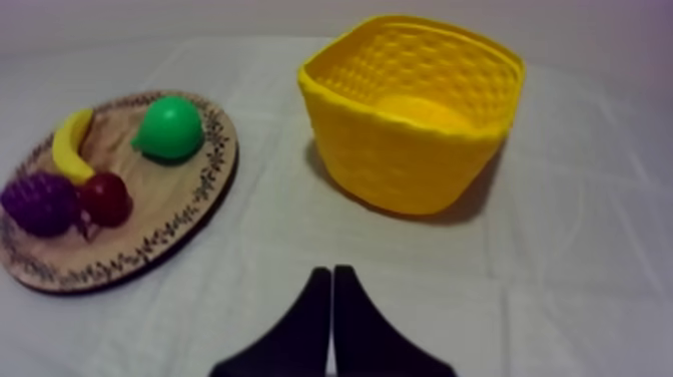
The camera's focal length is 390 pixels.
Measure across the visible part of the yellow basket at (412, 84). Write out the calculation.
Actual size ≈ 16.4 cm
Opposite edges: (299, 74), (498, 146)
Apparent size = √((498 - 299)² + (146 - 74)²) = 212 px
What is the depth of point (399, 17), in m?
0.41
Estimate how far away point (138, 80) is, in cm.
50.2
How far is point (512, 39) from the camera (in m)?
0.55
